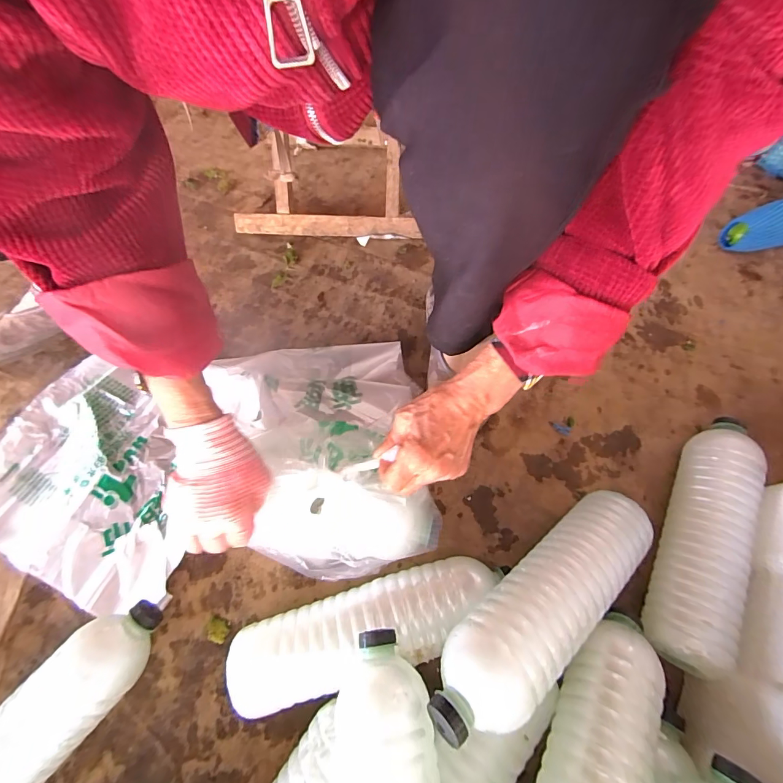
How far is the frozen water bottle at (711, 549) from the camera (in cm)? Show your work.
Endpoints: (726, 421), (683, 670)
Actual size ≈ 25.5 cm
Size in pixels = √((726 − 683)² + (670 − 421)²) = 253 px
Focal length ≈ 380 px
Depth = focal length × actual size / size in pixels = 380 × 25.5 / 253 = 38.3 cm
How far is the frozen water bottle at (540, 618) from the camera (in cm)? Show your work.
Endpoints: (624, 495), (444, 740)
Actual size ≈ 26.4 cm
Size in pixels = √((624 − 444)² + (740 − 495)²) = 304 px
Depth = focal length × actual size / size in pixels = 380 × 26.4 / 304 = 33.0 cm
